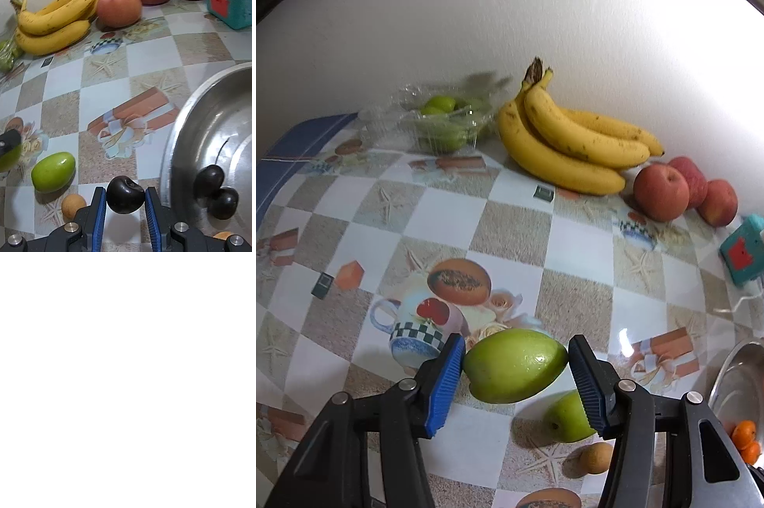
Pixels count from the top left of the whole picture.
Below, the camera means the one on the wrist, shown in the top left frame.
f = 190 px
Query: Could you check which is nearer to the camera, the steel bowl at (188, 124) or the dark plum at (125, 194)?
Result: the dark plum
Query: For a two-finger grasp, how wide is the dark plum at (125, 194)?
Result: 2.6 centimetres
